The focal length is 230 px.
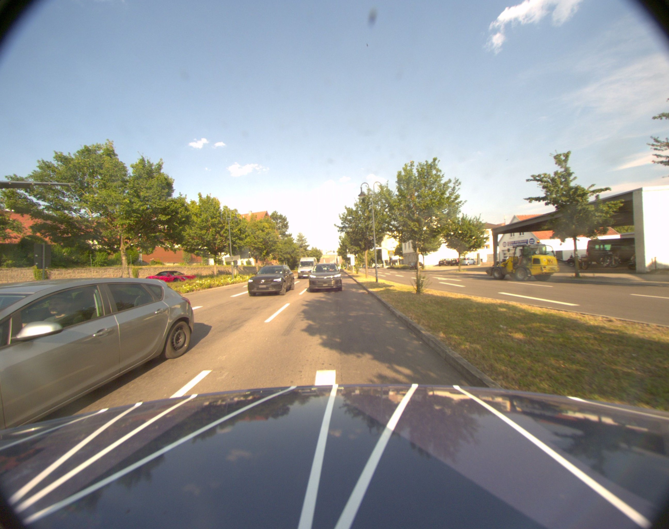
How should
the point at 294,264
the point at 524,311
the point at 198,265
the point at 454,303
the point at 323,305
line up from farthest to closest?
1. the point at 294,264
2. the point at 198,265
3. the point at 323,305
4. the point at 454,303
5. the point at 524,311

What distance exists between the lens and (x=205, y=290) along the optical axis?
1603 centimetres

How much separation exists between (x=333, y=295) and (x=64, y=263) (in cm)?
2512

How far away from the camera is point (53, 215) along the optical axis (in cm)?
1124

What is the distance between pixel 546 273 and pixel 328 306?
12704 millimetres

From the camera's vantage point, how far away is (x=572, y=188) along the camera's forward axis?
1425 cm

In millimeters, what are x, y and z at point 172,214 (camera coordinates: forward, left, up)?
(13308, 9261, 2955)

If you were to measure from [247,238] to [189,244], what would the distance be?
5.34m

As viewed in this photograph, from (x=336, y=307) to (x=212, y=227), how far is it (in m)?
18.8

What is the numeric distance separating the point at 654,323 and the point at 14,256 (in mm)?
34565

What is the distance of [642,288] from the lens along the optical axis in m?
10.8

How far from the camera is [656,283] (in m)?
11.6

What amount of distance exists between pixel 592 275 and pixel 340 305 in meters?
19.7

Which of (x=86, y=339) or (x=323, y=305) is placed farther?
(x=323, y=305)

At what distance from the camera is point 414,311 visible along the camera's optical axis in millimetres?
7063

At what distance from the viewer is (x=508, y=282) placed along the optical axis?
1524cm

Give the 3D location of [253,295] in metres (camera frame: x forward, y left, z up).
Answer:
(12.21, 4.29, -1.48)

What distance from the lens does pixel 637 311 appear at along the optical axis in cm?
662

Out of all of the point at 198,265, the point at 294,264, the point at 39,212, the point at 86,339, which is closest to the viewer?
the point at 86,339

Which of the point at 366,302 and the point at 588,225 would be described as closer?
the point at 366,302

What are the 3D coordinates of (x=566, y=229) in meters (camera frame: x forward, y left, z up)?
(14.98, -14.71, 2.40)

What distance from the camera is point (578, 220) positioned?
47.9 feet
